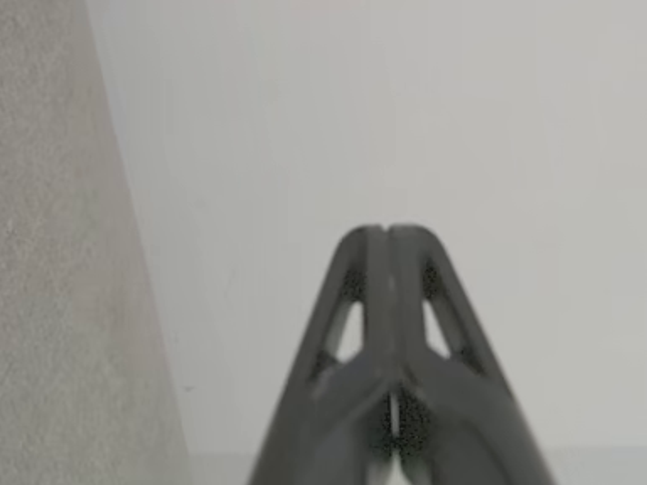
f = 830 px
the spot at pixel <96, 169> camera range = 36.2 centimeters
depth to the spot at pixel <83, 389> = 35.5 centimeters
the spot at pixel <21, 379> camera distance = 30.1 centimeters
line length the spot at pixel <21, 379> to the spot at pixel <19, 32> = 12.0 centimeters
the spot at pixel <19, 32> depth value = 29.2 centimeters
